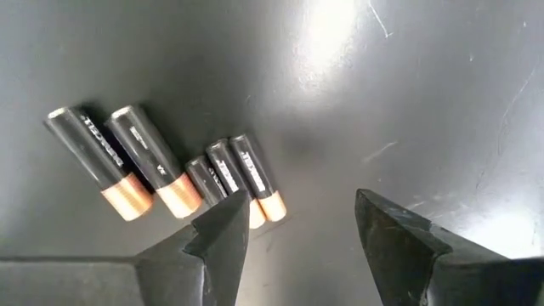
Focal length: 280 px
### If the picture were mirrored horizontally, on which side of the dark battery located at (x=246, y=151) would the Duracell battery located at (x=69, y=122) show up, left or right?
Right

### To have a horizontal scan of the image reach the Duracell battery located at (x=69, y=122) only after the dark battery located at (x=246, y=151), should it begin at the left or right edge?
Right

